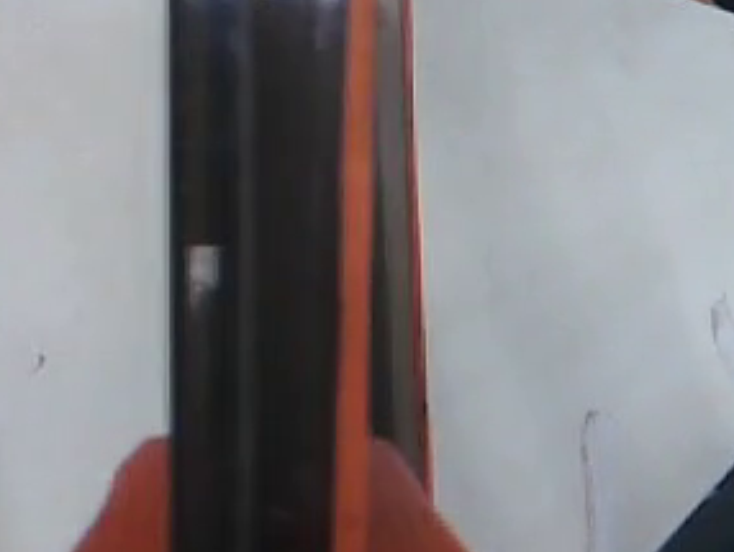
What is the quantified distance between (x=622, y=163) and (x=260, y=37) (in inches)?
17.52

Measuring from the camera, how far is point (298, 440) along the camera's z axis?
0.075m

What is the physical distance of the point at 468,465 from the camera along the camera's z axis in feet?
1.348

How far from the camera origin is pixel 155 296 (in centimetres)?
33.0

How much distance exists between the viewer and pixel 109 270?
0.321m

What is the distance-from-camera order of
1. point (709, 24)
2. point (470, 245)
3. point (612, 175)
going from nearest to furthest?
1. point (470, 245)
2. point (612, 175)
3. point (709, 24)

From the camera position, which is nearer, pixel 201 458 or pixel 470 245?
pixel 201 458

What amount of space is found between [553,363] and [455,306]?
5.3 cm

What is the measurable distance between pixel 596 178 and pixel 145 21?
211 millimetres

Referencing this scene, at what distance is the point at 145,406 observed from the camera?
1.063 ft

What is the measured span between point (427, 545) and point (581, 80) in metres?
0.413

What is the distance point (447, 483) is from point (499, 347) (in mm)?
53

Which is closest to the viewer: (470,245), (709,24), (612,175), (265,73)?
(265,73)

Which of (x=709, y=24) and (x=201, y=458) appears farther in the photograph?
(x=709, y=24)

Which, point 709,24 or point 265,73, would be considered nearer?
point 265,73

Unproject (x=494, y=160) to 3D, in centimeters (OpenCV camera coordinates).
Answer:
(4.4, -4.0, 44.4)

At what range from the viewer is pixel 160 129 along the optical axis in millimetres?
340

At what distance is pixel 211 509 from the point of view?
0.077m

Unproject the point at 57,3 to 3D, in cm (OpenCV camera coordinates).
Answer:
(-8.0, -7.1, 32.0)

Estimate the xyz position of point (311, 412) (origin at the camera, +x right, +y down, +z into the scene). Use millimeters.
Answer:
(-3, 8, 75)

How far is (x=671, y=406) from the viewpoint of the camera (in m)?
0.502

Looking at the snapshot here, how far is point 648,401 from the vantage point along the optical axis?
19.32 inches

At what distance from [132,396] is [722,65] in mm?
352
